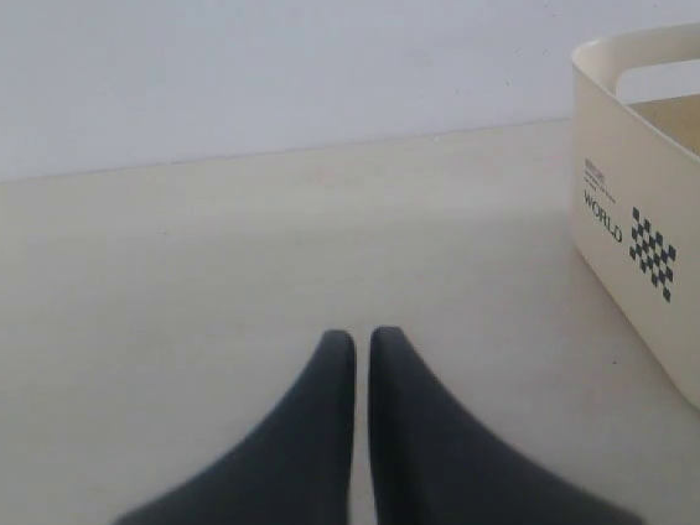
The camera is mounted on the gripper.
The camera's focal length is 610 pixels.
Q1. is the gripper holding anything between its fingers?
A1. no, there's nothing between the fingers.

Q2. I want the depth gap: how far behind the spot at [683, 256] is the bare table seen at [155, 277] in inches? Use a full sentence.
A2. The front-to-back separation from the spot at [683, 256] back to the bare table seen at [155, 277] is 8.4 in.

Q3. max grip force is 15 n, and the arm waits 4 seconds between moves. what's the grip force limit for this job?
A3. 15 n

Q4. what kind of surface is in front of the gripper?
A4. a plain, light beige tabletop

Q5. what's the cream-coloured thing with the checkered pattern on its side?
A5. a storage bin or basket

